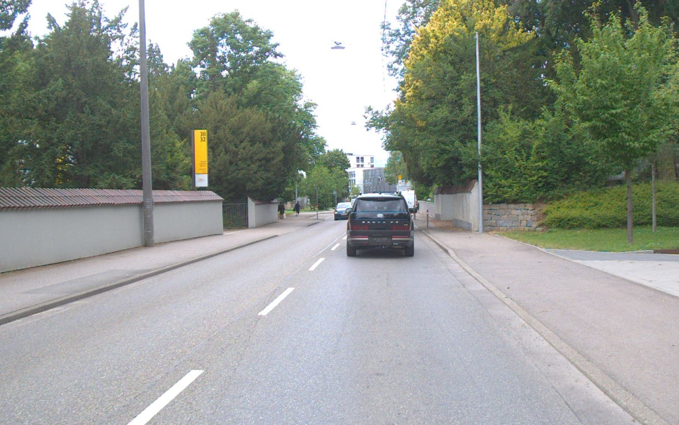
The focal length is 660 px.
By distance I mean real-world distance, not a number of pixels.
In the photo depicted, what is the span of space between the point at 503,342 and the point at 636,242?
14.6m

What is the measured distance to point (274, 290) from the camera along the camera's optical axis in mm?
12086

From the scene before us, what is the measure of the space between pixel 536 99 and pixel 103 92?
79.8 feet

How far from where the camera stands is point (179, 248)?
24.6 meters

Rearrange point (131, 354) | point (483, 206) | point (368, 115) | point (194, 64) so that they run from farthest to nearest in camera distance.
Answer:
point (194, 64)
point (368, 115)
point (483, 206)
point (131, 354)

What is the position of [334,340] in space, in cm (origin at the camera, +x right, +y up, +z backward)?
(-6, -139, -757)

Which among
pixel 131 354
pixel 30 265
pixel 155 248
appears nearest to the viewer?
pixel 131 354

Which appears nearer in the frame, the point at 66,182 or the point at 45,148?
the point at 45,148

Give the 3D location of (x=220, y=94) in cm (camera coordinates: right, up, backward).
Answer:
(-846, 800, -4726)

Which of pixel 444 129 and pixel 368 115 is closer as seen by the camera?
pixel 444 129

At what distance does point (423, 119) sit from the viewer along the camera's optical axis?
30346 millimetres

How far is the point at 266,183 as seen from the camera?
44.0m

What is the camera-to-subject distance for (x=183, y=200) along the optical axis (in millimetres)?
28392

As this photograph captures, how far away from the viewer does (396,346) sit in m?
7.14

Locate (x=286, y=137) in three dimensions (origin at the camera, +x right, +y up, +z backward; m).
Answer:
(-3.72, 4.99, -46.34)

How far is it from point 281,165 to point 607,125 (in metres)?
32.3

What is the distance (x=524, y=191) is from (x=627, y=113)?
9903 millimetres

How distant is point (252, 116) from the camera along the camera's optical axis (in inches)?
1775

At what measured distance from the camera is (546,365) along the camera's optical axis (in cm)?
635

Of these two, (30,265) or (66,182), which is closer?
(30,265)

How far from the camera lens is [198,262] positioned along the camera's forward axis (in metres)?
19.0

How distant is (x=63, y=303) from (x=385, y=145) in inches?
1066

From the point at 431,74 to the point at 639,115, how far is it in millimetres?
12786
